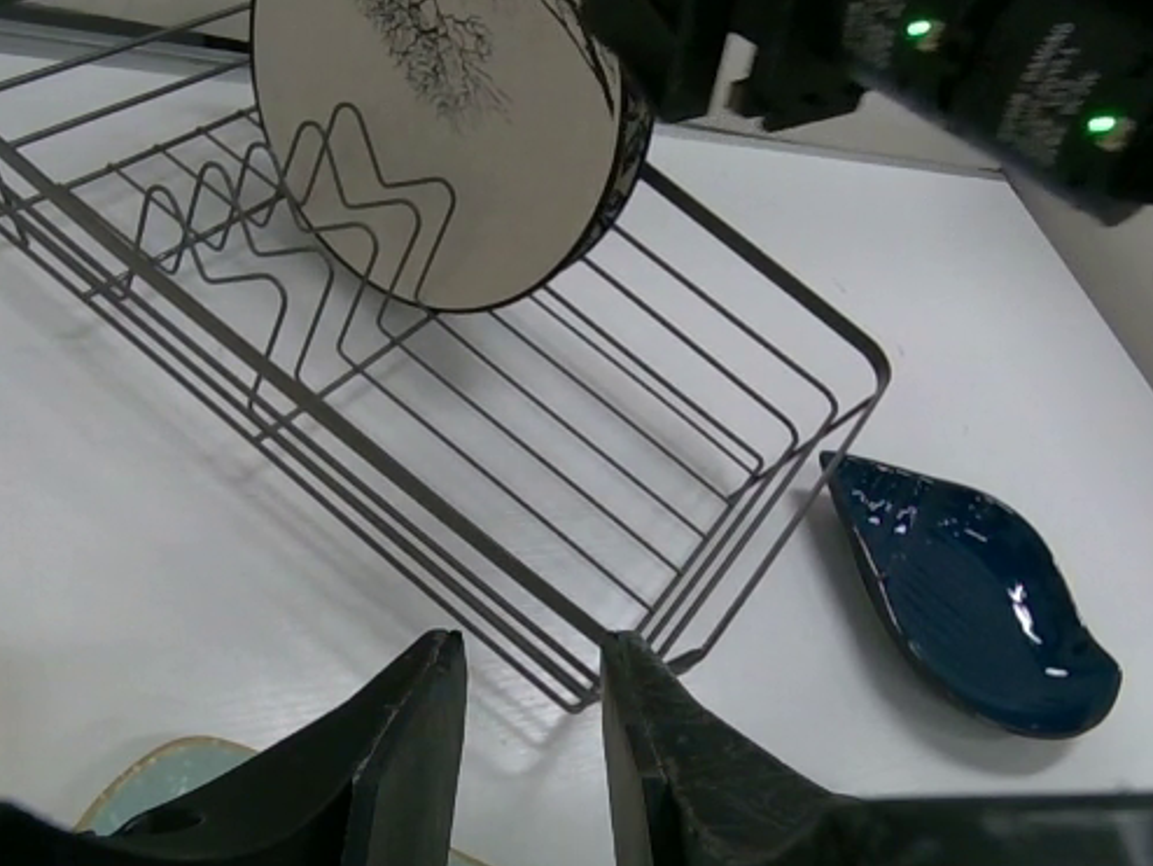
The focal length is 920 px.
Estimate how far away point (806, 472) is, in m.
0.554
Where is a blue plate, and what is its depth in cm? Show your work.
Location: (967, 591)
Endpoints: (895, 467), (1057, 738)
Span in pixels = sqrt((1057 - 895)^2 + (738 - 467)^2) = 316 px
True span ≈ 17.0 cm
Distance from the camera = focal length * true span / span in pixels = 920 * 17.0 / 316 = 49.5 cm
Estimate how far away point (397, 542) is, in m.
0.418
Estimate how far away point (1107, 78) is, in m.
0.214
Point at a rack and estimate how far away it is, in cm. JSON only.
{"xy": [745, 451], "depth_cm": 54.4}
